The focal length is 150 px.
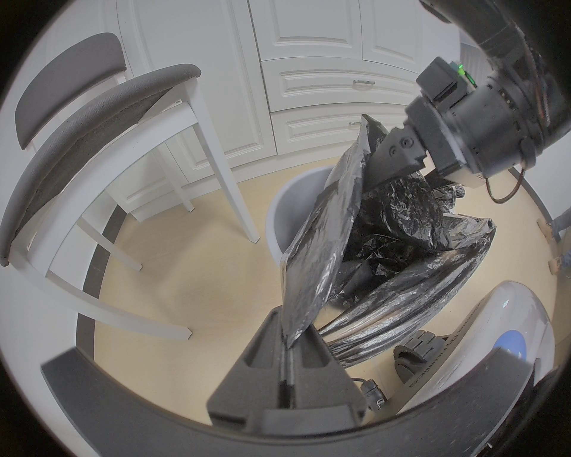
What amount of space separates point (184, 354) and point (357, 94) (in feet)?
3.441

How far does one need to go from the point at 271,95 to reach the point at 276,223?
50.7cm

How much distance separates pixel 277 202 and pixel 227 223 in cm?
38.5

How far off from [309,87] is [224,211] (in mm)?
561

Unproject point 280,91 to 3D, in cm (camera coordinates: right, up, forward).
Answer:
(-1.7, 47.2, 42.1)

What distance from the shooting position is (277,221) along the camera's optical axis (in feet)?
0.649

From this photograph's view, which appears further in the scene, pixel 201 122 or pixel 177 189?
pixel 177 189

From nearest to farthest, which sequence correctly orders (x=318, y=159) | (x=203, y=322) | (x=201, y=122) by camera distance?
(x=201, y=122) → (x=203, y=322) → (x=318, y=159)

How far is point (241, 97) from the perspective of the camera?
16.21 inches

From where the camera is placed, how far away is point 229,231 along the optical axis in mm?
508

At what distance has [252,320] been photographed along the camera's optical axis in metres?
0.331

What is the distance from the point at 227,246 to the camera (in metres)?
0.471

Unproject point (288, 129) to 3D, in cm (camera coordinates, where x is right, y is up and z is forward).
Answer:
(1.2, 39.2, 54.4)

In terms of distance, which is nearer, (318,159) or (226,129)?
(226,129)

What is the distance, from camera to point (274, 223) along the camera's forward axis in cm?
18.7

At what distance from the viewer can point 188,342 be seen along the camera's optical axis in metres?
0.300

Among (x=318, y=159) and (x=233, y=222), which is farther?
(x=318, y=159)

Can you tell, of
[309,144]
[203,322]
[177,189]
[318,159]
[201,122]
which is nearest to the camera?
[201,122]

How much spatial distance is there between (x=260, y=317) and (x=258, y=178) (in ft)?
1.823

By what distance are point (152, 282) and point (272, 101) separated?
757 mm

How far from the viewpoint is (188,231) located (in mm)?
534

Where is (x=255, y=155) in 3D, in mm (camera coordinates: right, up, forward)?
(-124, 302, 594)

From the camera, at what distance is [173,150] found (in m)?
0.462
